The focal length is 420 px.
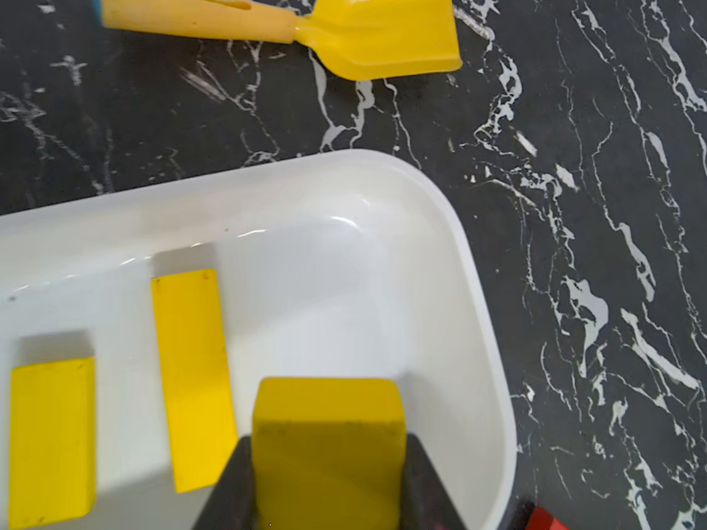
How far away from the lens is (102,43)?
0.206m

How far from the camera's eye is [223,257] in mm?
213

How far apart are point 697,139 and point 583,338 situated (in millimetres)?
175

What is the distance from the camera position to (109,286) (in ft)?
0.647

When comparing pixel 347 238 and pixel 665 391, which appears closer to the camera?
pixel 347 238

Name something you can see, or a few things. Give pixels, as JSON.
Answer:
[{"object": "white plastic tray", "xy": [325, 191]}]

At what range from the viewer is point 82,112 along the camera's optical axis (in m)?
0.202

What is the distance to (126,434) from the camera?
19.9 centimetres

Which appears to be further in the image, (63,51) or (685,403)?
(685,403)

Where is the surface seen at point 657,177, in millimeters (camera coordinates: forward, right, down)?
(307, 213, -59)

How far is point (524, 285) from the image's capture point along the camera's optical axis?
0.885 ft

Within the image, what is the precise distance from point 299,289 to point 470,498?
0.115 meters

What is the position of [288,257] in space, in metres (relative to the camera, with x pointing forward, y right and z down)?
(0.224, -0.036, -0.005)

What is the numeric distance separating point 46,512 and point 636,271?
13.70 inches

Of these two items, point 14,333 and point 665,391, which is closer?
point 14,333

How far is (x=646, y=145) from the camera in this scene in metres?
0.307

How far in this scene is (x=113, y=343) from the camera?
0.651ft

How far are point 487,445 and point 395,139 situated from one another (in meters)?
0.158
